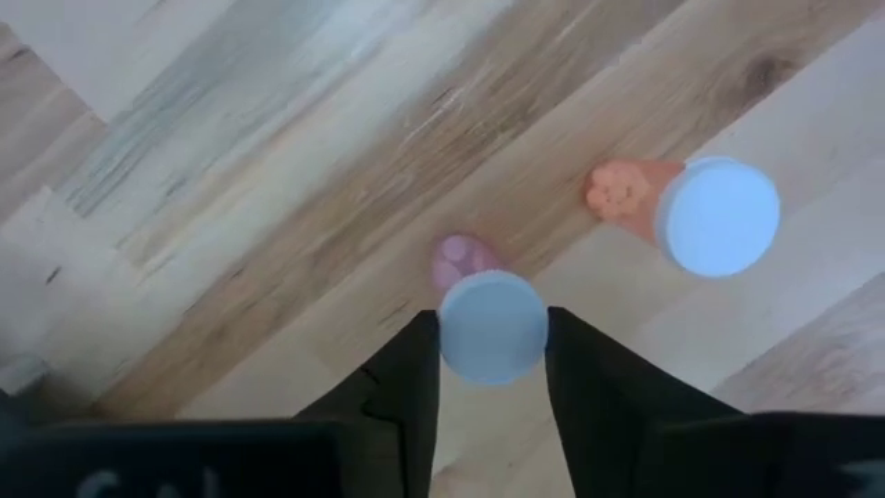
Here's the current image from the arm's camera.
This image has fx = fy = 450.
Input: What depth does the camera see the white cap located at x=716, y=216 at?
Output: Roughly 0.098 metres.
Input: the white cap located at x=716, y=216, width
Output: Roughly 0.027 metres.
